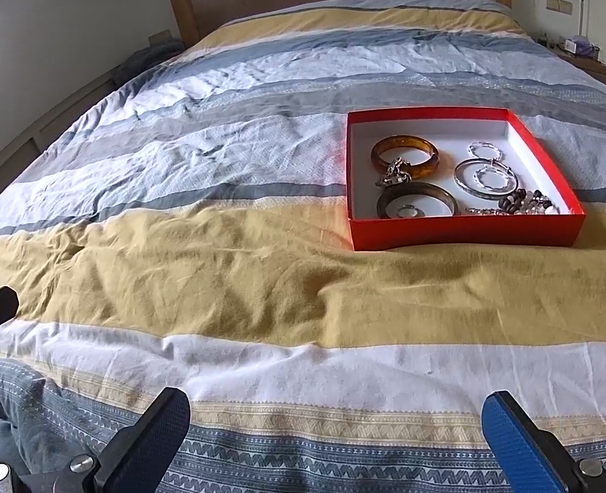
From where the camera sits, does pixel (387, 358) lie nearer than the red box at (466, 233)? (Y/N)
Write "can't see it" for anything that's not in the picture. Y
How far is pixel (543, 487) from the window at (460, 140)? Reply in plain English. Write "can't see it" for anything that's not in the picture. can't see it
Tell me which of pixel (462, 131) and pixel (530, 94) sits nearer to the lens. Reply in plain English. Going with pixel (462, 131).
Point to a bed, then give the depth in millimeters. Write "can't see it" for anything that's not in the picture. (273, 292), 260 millimetres
